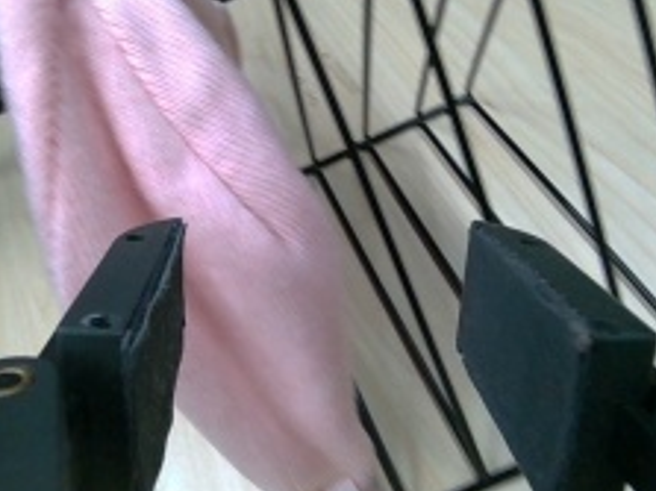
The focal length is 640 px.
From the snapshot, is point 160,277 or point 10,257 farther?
point 10,257

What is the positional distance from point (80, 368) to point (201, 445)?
0.23m

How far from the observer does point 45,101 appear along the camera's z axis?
0.13 m

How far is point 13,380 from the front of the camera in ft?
0.21

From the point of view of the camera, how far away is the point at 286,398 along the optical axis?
179 mm

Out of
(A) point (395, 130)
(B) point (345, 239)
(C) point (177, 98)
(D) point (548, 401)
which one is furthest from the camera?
(A) point (395, 130)

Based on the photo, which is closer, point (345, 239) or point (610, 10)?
point (345, 239)

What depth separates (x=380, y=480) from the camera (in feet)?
0.85

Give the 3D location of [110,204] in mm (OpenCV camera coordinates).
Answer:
(-50, -9, 143)

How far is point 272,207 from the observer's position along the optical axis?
0.15 m

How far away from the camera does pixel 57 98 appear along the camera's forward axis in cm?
13.6

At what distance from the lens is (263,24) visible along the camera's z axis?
45.6 cm

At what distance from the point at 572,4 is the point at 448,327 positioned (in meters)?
0.23

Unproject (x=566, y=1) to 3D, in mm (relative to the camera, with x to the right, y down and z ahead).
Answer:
(143, -148, 397)

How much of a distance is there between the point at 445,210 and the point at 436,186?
0.02 m

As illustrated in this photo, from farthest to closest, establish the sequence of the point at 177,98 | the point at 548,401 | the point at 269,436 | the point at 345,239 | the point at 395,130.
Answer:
the point at 395,130 → the point at 345,239 → the point at 269,436 → the point at 177,98 → the point at 548,401

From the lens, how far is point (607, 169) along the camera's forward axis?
32.1 cm

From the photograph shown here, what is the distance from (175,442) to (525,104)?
0.25 m

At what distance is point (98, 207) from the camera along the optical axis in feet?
0.46

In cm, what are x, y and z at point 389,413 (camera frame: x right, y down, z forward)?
(2.5, 7.0, 27.4)

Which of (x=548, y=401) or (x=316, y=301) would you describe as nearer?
(x=548, y=401)

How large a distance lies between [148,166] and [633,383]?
0.11 meters

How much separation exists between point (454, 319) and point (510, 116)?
0.13 meters
